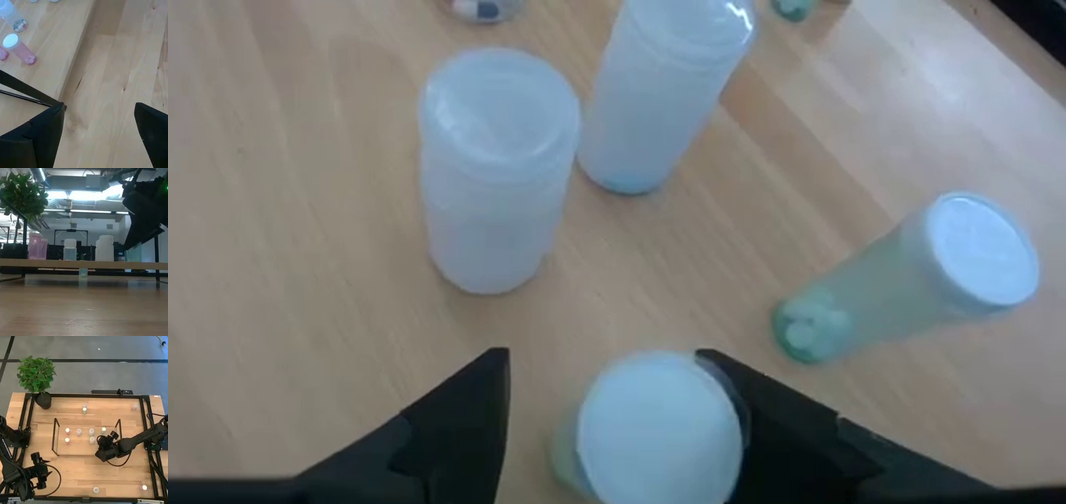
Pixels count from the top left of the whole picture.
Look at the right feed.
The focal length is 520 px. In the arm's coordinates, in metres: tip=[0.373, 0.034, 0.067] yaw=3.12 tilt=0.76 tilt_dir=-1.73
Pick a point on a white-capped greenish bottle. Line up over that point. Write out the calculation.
White-capped greenish bottle: at (650, 439)
Where the gripper would land: (581, 396)
Offset right in the image ≈ 0.000 m
Offset up in the image ≈ -0.017 m
Image right, in the arm's axes = (cos(yaw), sin(yaw)) = (cos(3.12), sin(3.12)) = (-1.000, 0.022)
Image up, in the arm's axes = (-sin(yaw), cos(yaw)) = (-0.022, -1.000)
Move = offset right × image right + offset up × image up = 0.000 × (-1.000, 0.022) + (-0.017) × (-0.022, -1.000) = (0.000, 0.017) m
Target = tip + move = (0.373, 0.034) + (0.000, 0.017) = (0.373, 0.051) m
Length of the move = √(0.000² + 0.017²) = 0.017 m
Lined up before the move (within 0.02 m)? 0.017 < 0.02, so yes
